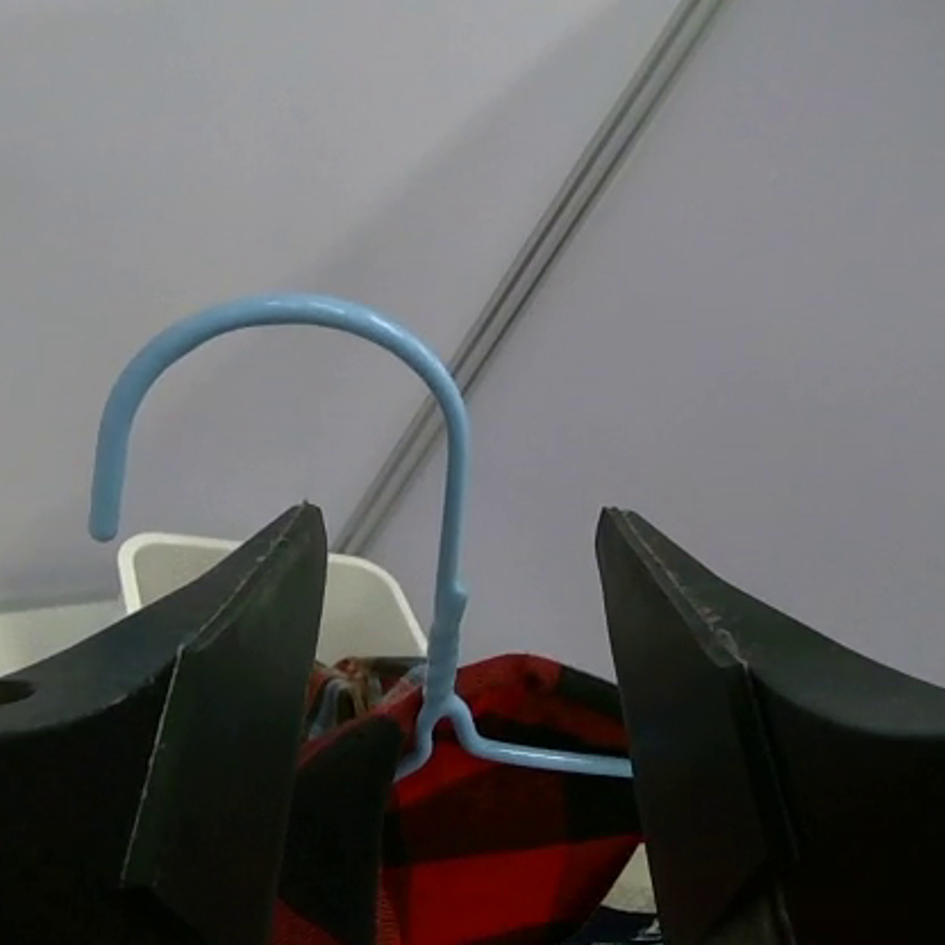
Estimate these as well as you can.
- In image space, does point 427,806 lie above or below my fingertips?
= below
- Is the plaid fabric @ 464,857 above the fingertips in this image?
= no
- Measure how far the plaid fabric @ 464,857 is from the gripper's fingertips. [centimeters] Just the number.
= 10.2
